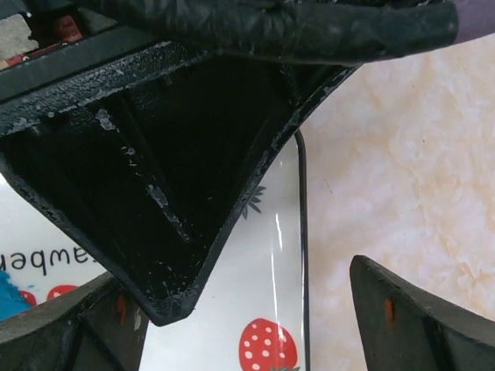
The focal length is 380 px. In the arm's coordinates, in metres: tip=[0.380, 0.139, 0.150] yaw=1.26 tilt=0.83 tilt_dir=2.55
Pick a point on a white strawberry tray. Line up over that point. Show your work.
White strawberry tray: pixel (225, 361)
Spot straight below the gripper: (199, 227)
Error right in the image ≈ 0.019 m
Error up in the image ≈ -0.103 m
Image right, in the arm's axes = (cos(yaw), sin(yaw)) = (cos(1.26), sin(1.26)) = (0.306, 0.952)
Image up, in the arm's axes = (-sin(yaw), cos(yaw)) = (-0.952, 0.306)
Move = error right * image right + error up * image up = 0.019 * (0.306, 0.952) + (-0.103) * (-0.952, 0.306) = (0.104, -0.013) m
Goal = tip + move = (0.380, 0.139) + (0.104, -0.013) = (0.484, 0.126) m
Length of the move = sqrt(0.104^2 + (-0.013)^2) = 0.105 m
Lined up before the move (within 0.02 m)? 0.105 >= 0.02, so no
